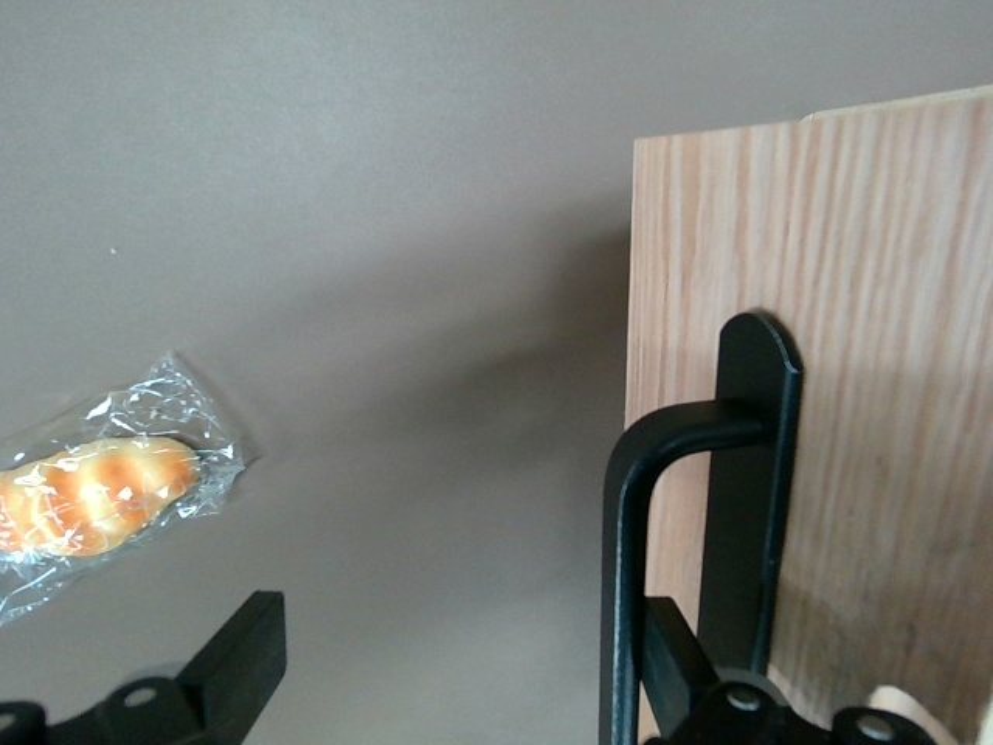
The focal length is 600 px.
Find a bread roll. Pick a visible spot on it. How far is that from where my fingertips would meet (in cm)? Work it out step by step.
Where the fingertips would meet: at (456, 573), depth ≈ 16.3 cm
Bread roll: at (78, 503), depth ≈ 32.7 cm
Forward = object depth − fingertip depth = 32.7 − 16.3 = 16.4 cm
Right of the fingertips ≈ -21.9 cm
Down from the fingertips ≈ 1.5 cm
Straight-line distance = √(forward² + right² + down²) = √(16.4² + (-21.9)² + 1.5²) = 27.4 cm
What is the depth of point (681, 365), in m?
0.174
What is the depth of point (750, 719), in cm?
9.6
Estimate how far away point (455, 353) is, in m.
0.368
